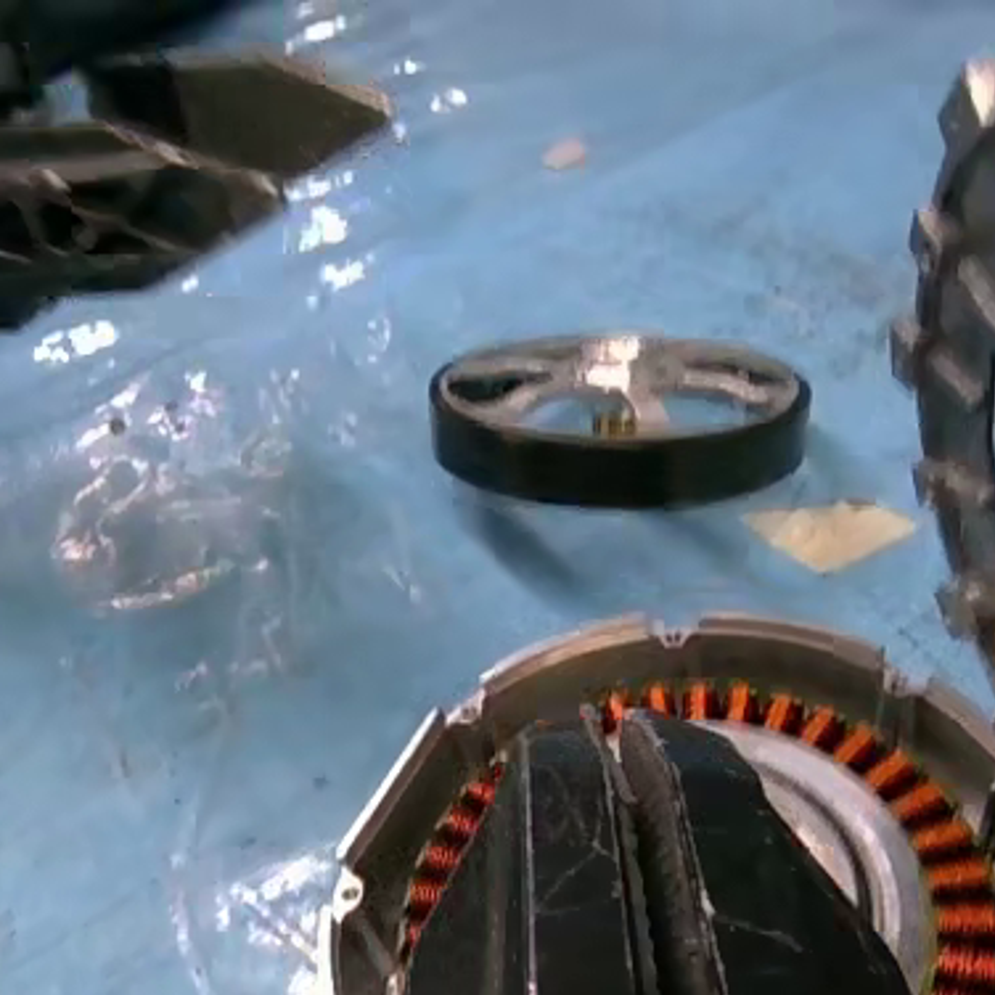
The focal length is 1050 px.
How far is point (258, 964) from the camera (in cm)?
17.5
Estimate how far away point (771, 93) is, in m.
0.401
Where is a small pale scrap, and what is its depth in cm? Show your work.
Pixel: (826, 535)
Endpoints: (769, 544), (913, 528)
Span in pixels = √((913 − 769)² + (544 − 528)²) = 145 px
Actual span ≈ 2.9 cm
Depth = focal length × actual span ÷ span in pixels = 1050 × 2.9 ÷ 145 = 21.0 cm
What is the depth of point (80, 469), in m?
0.307
